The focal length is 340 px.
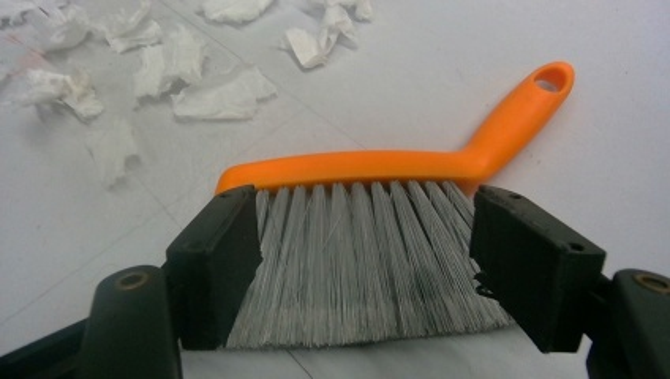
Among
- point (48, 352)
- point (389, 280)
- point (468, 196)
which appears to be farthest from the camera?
point (468, 196)

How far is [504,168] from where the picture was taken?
0.171 metres

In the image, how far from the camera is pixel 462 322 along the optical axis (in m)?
0.119

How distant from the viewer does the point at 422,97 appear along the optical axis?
198 millimetres

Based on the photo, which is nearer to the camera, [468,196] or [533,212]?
[533,212]

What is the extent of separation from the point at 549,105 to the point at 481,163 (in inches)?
2.30

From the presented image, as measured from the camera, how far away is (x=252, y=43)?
0.732ft

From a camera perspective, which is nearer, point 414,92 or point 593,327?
point 593,327

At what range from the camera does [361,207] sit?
0.442 feet

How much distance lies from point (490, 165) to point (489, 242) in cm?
8.0

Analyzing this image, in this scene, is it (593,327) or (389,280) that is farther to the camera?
(389,280)

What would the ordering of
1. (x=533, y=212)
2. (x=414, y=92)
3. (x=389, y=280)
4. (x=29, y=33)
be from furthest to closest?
(x=29, y=33)
(x=414, y=92)
(x=389, y=280)
(x=533, y=212)

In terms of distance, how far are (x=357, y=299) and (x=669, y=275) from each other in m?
0.136

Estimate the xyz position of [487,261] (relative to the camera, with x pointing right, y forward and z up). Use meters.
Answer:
(0.040, 0.089, -0.019)

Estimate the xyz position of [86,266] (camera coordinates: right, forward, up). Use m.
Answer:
(-0.104, 0.143, -0.032)

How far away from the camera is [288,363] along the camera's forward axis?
123 millimetres

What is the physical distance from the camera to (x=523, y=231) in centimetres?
7.5

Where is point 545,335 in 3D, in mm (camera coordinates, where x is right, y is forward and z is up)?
(43, 70, -30)

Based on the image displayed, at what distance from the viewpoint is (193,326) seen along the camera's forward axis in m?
0.069

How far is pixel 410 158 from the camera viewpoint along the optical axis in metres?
0.151

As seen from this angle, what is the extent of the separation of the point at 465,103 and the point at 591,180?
74 millimetres

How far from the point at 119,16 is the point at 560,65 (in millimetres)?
288
